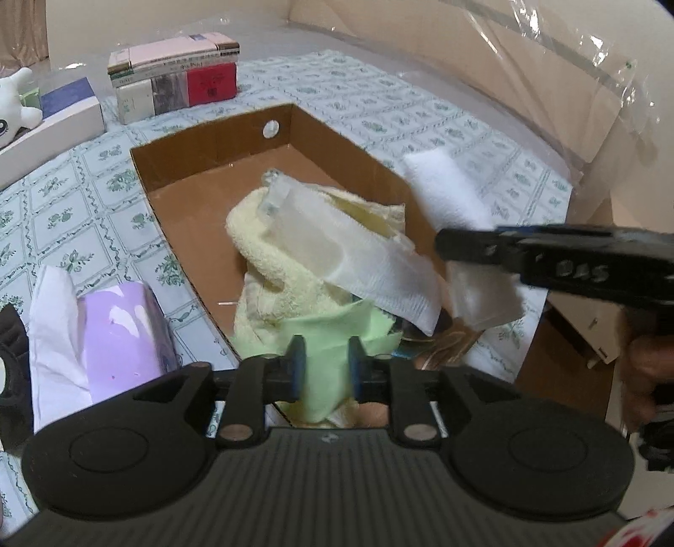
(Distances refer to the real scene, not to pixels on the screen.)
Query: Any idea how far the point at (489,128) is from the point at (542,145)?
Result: approximately 24.8 centimetres
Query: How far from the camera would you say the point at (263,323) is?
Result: approximately 22.1 centimetres
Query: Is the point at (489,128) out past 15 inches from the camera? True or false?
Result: true
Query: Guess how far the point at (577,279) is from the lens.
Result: approximately 9.5 centimetres
